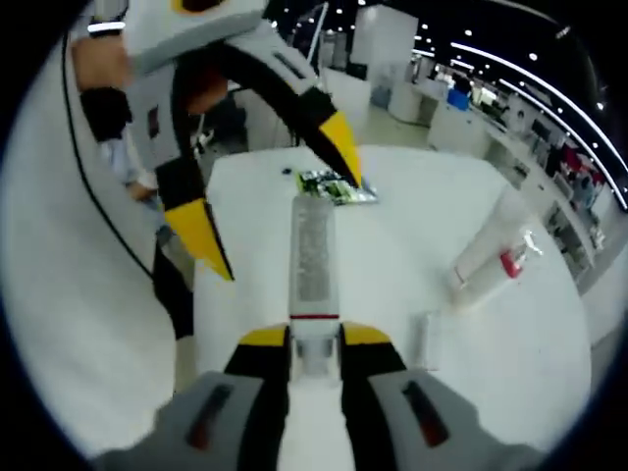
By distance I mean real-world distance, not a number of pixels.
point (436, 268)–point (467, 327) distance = 4.8 inches.
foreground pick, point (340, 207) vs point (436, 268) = Point (436, 268).
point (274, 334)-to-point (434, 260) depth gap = 8.7 inches.
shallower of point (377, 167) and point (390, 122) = Point (377, 167).
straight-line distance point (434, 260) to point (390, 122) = 132.4 inches.
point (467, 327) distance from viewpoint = 9.3 inches.
